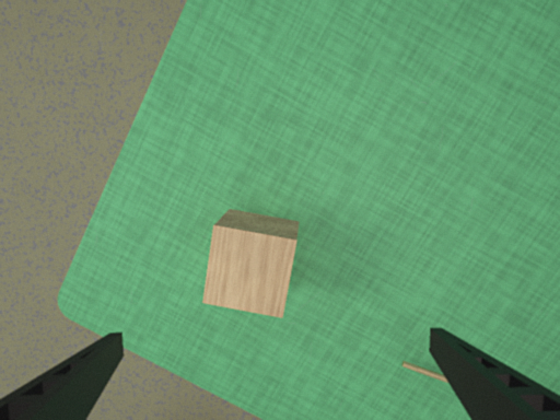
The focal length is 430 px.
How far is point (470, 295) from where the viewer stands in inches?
11.43

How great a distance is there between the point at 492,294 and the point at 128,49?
11.42 inches

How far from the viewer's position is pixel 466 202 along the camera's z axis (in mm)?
278

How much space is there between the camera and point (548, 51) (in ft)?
0.843

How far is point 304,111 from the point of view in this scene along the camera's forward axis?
27.4 centimetres

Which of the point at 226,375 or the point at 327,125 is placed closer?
the point at 327,125

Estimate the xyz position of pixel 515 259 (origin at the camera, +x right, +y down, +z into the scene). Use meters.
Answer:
(0.156, 0.033, 0.283)

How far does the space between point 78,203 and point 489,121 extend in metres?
0.278

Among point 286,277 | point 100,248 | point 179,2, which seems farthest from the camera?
point 100,248

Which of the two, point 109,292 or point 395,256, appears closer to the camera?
point 395,256

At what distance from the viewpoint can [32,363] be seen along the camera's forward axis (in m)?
0.328

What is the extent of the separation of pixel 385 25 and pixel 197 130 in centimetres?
13.5

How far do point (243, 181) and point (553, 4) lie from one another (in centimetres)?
21.4

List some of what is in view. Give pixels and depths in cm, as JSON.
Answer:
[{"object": "cube", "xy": [251, 263], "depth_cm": 24.6}]

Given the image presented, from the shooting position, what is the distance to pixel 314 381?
0.311 m

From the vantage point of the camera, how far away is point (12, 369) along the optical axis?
0.330 metres

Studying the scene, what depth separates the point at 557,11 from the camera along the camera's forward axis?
25.2 cm

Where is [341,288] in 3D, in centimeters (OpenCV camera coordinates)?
(4.3, 5.4, 29.6)
